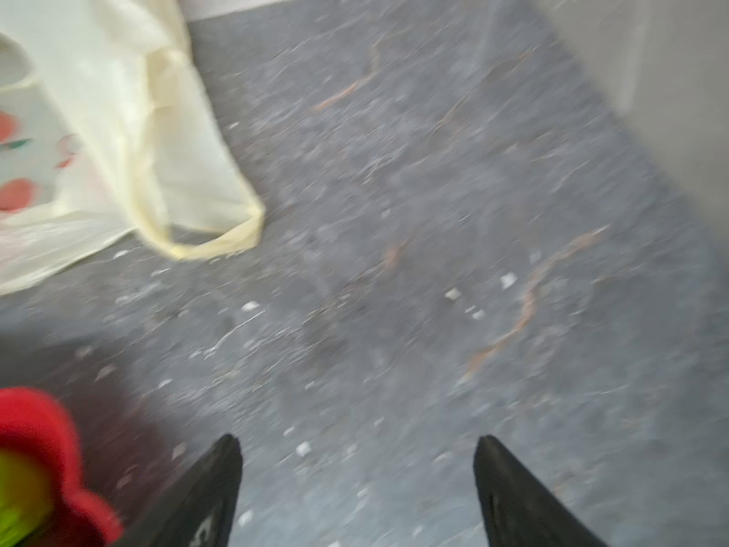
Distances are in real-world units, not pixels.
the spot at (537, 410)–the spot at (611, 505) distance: 6.4 cm.
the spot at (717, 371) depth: 22.8 cm.
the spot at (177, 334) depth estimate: 23.5 cm.
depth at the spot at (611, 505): 19.9 cm.
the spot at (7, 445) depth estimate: 18.3 cm.
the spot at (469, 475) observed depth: 20.5 cm.
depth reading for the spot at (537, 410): 21.8 cm.
